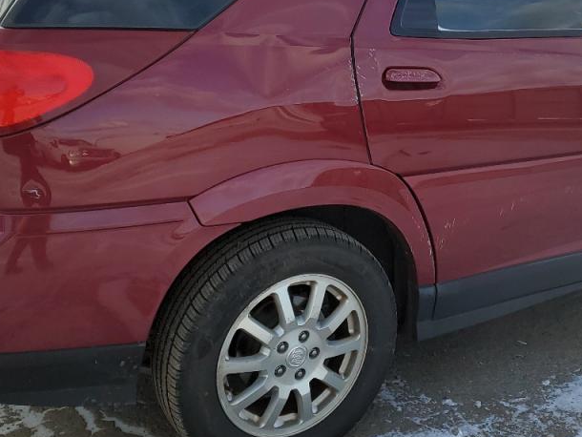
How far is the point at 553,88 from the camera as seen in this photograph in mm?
2689

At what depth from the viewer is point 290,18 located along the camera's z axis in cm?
226

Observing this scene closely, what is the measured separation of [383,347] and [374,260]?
0.29m

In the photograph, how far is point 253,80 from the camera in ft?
7.29

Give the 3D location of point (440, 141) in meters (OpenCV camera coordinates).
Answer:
(0.44, -0.23, 2.51)

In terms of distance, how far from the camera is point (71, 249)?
2147 mm

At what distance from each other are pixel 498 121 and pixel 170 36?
1.05m

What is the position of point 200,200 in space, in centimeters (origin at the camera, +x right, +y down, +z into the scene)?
(-23, -5, 223)

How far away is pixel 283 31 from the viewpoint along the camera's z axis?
88.6 inches

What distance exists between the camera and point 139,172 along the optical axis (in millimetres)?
2143

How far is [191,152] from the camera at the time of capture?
7.15 feet

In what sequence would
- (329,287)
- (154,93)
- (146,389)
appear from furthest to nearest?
1. (146,389)
2. (329,287)
3. (154,93)

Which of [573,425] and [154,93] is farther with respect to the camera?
[573,425]

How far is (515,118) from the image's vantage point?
104 inches

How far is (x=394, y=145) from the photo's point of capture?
244 cm

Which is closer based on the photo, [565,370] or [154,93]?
[154,93]

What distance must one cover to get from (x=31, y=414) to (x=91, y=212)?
1055 mm

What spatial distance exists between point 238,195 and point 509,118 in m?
0.92

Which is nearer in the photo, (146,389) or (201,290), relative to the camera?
(201,290)

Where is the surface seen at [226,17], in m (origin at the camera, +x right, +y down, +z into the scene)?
(-0.16, -0.51, 2.20)

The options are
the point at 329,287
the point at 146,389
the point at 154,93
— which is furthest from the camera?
the point at 146,389

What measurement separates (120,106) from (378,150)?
0.73 metres
